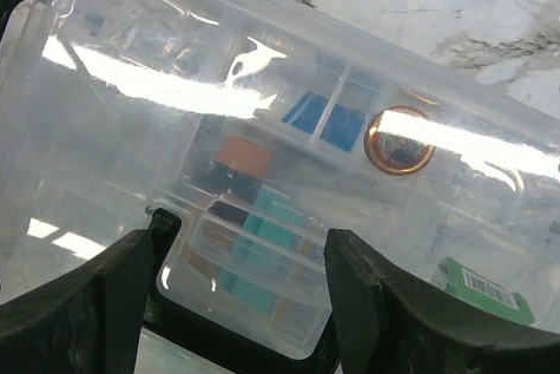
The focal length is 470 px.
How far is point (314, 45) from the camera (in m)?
0.150
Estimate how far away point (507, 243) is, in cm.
15.4
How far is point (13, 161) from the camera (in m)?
0.162
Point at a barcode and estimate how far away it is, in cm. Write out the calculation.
Location: (487, 292)
Opposite edges: (463, 275), (514, 301)
Size in the image = √((514 - 463)² + (301 - 275)²) = 57 px
Physical size ≈ 1.9 cm
Depth = focal length × physical size / size in the image = 470 × 1.9 / 57 = 15.7 cm
